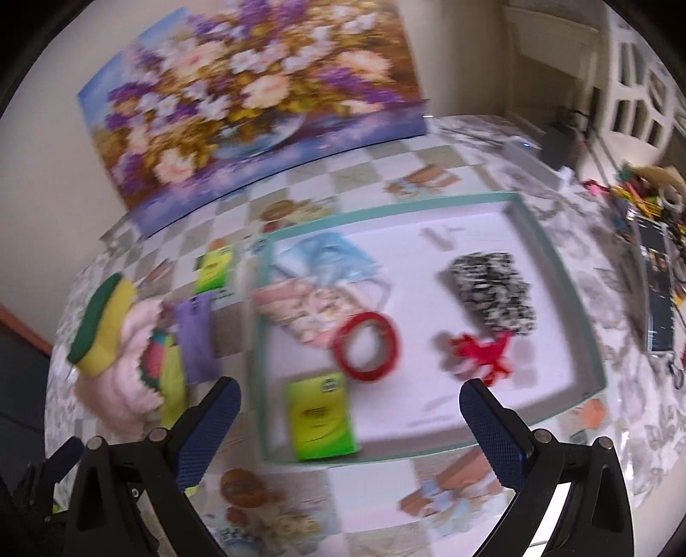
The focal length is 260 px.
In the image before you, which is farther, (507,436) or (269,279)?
(269,279)

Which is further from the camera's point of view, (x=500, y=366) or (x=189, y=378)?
(x=189, y=378)

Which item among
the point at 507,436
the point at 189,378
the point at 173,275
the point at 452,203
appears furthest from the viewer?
the point at 173,275

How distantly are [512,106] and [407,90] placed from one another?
30.0 centimetres

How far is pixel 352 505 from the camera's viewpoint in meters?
0.17

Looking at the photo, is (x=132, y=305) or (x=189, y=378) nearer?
(x=132, y=305)

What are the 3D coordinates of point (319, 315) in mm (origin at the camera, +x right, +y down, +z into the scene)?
(-23, 12, 219)

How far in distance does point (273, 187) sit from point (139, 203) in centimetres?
29.3

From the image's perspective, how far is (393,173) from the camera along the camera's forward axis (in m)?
0.33

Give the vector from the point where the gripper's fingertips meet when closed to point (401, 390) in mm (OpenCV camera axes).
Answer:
(43, 36, 73)

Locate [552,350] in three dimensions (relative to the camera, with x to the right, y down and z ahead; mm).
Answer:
(187, 44, 183)

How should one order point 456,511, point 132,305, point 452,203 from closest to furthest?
point 456,511 → point 132,305 → point 452,203

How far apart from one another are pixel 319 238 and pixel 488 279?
0.16 meters

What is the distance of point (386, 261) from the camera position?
0.26 meters

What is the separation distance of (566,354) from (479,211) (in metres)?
0.18

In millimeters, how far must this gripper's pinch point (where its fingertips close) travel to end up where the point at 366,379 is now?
74

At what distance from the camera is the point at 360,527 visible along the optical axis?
0.15 metres

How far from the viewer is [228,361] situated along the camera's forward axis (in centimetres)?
25.0

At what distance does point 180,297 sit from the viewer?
1.028 feet

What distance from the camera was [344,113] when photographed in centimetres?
34.3

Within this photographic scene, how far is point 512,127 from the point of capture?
1.195 feet

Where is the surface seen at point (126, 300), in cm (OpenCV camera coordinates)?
(-21.1, -0.1, 18.6)

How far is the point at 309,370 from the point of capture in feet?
0.74

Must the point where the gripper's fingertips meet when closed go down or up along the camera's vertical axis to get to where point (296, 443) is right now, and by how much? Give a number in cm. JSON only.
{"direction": "down", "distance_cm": 7.1}

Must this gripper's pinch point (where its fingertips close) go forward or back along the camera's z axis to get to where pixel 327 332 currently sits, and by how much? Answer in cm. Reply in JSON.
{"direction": "forward", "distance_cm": 8.9}

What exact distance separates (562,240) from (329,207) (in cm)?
30.2

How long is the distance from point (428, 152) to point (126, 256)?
0.63 metres
